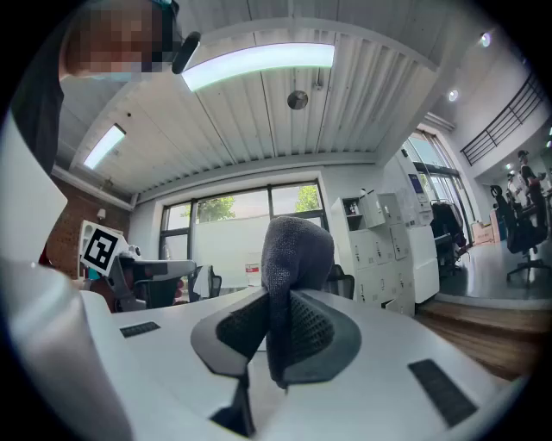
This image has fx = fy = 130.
Question: Measure point [369, 273] to point [289, 279], straight line. Answer in m. Round it.
Answer: approx. 1.8 metres

Question: Quick one: point [249, 263] nearer the lens than point [207, 231]? Reply YES or NO.
Answer: YES

Question: Depth ordering question: point [369, 273] in front of point [341, 155] relative to the camera? Reply YES or NO.
Answer: YES

Question: Taking point [289, 279] as the reference, how far behind it is point [385, 141] in depth? Answer in m. Round it.
Answer: approx. 1.8 metres

